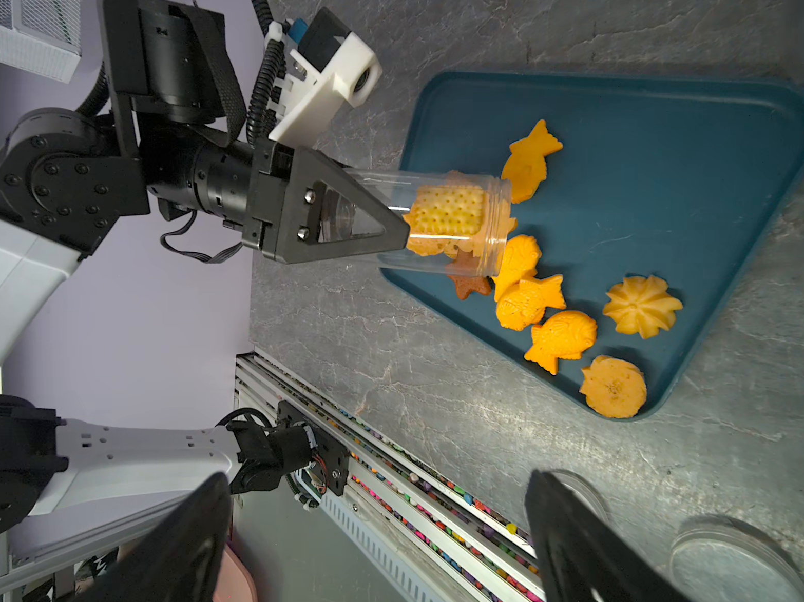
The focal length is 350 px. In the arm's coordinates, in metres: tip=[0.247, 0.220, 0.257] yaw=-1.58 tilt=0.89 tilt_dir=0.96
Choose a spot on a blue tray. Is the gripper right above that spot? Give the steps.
Blue tray: pixel (681, 163)
Going straight down, the gripper lands at: (602, 371)
Error right in the image ≈ 0.042 m
Error up in the image ≈ 0.138 m
Image right, in the arm's axes = (cos(yaw), sin(yaw)) = (cos(-1.58), sin(-1.58)) = (-0.009, -1.000)
Image up, in the arm's axes = (-sin(yaw), cos(yaw)) = (1.000, -0.009)
Move = error right × image right + error up × image up = 0.042 × (-0.009, -1.000) + 0.138 × (1.000, -0.009) = (0.138, -0.043) m
New position = tip + move = (0.247, 0.220) + (0.138, -0.043) = (0.385, 0.177) m
Distance to move = √(0.138² + (-0.043)²) = 0.145 m
Lined up (within 0.02 m)? 0.145 ≥ 0.02, so no
